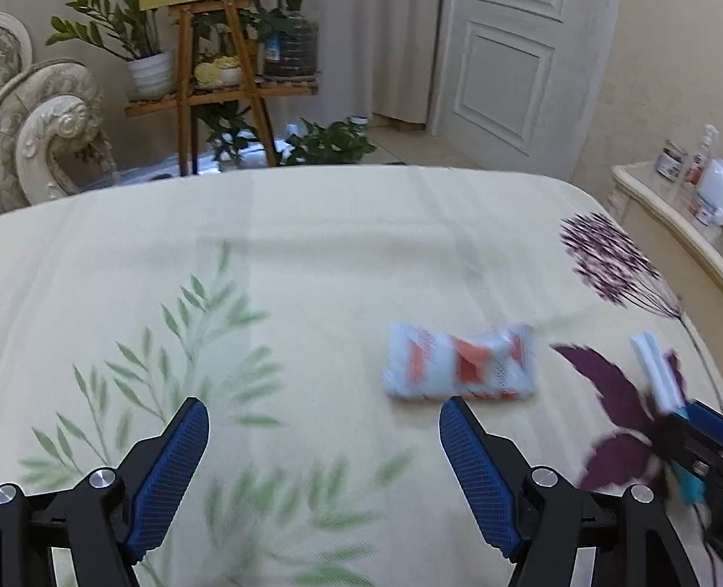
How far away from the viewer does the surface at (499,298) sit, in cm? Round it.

20cm

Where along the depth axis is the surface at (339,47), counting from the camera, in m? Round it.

1.49m

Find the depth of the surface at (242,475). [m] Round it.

0.12m

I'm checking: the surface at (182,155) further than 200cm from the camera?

nope

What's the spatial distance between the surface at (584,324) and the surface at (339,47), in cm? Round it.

178cm

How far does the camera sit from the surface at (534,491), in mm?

69mm

